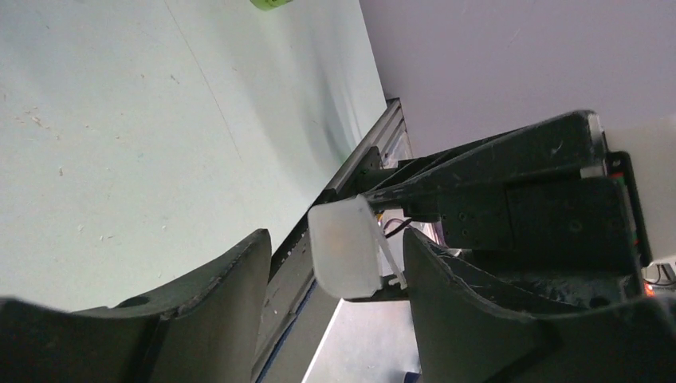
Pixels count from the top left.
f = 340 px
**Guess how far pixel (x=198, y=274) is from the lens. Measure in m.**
That's 0.092 metres.

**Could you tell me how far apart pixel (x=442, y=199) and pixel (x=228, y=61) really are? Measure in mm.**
Roughly 232 millimetres.

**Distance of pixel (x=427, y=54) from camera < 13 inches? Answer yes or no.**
no

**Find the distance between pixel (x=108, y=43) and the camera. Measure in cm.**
22.0 centimetres from the camera.

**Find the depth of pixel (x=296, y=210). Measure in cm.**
Looks like 39.2 centimetres.

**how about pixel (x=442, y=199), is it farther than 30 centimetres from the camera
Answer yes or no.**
no

